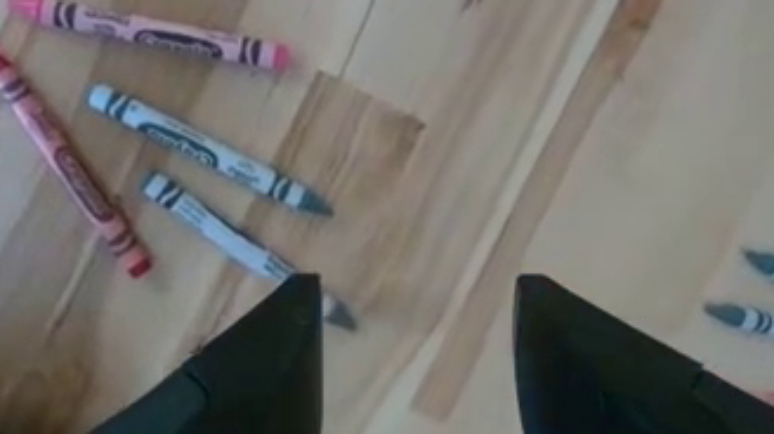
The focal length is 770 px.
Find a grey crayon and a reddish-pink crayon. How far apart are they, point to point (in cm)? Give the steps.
Grey crayon: at (112, 104), depth ≈ 25.2 cm
Reddish-pink crayon: at (60, 12), depth ≈ 24.7 cm
Offset across the image ≈ 3.3 cm
Depth offset = 25.2 - 24.7 = 0.5 cm
Straight-line distance = sqrt(offset across the image^2 + depth offset^2) = sqrt(3.3^2 + 0.5^2) = 3.3 cm
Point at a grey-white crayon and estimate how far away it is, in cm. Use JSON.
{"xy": [166, 194], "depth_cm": 26.1}
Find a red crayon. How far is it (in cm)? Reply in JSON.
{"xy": [46, 130], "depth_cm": 25.2}
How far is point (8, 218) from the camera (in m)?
0.26
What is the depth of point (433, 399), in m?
0.29
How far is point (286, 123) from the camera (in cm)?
27.0
